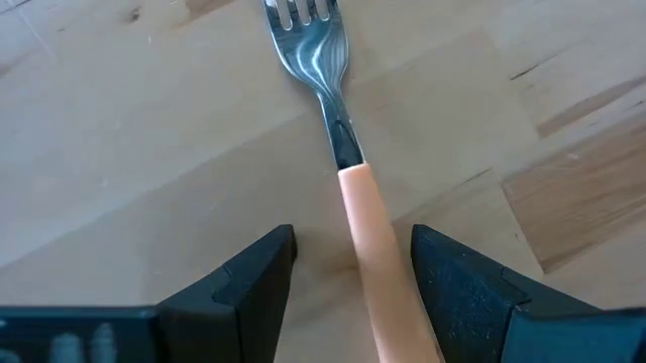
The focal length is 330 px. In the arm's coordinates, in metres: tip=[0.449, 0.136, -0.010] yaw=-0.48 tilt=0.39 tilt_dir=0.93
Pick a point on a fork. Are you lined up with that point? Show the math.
Fork: at (344, 161)
Going straight down, the gripper lands at: (355, 241)
Offset right in the picture ≈ -0.004 m
Offset up in the picture ≈ 0.026 m
Picture right, in the arm's axes = (cos(yaw), sin(yaw)) = (cos(-0.48), sin(-0.48)) = (0.887, -0.462)
Picture up, in the arm's axes = (-sin(yaw), cos(yaw)) = (0.462, 0.887)
Move = offset right × picture right + offset up × picture up = -0.004 × (0.887, -0.462) + 0.026 × (0.462, 0.887) = (0.008, 0.025) m
Target = tip + move = (0.449, 0.136) + (0.008, 0.025) = (0.457, 0.161) m
Length of the move = √(0.008² + 0.025²) = 0.026 m
Lined up (within 0.02 m)? 0.026 ≥ 0.02, so no
